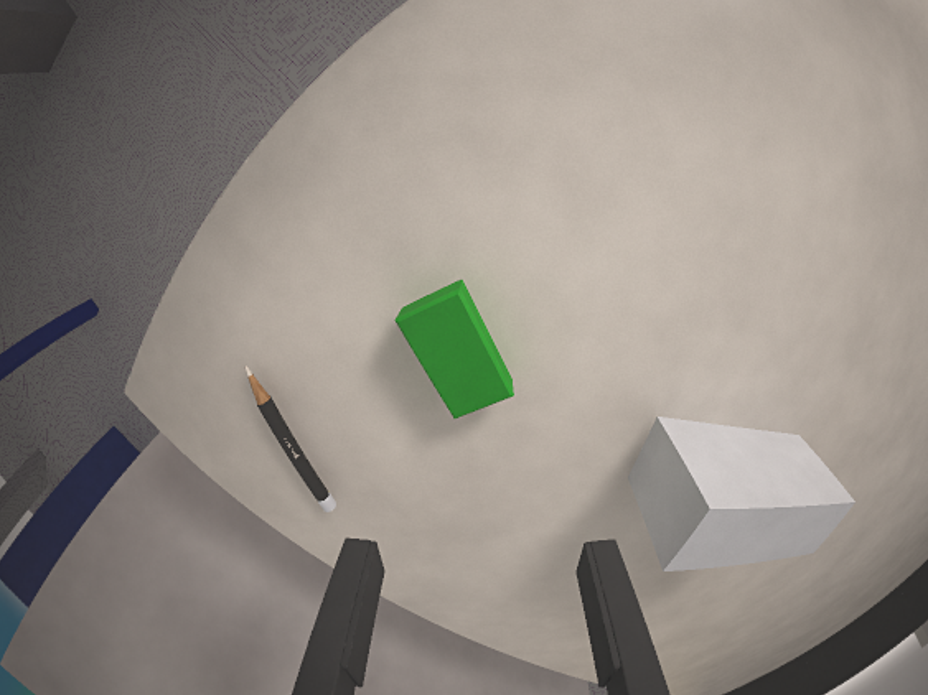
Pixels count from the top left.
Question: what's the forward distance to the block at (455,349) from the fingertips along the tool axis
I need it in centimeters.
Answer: Roughly 4.6 cm ahead of the tips.

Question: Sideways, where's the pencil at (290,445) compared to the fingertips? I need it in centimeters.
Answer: For the pencil at (290,445): 8.8 cm to the left.

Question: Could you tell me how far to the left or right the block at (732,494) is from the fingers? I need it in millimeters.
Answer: 94 mm to the right to line up with the block at (732,494).

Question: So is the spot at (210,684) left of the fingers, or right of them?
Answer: Left, that's it.

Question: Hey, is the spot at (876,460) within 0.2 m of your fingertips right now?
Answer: No

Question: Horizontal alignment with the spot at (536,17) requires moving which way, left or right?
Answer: Right for the spot at (536,17).

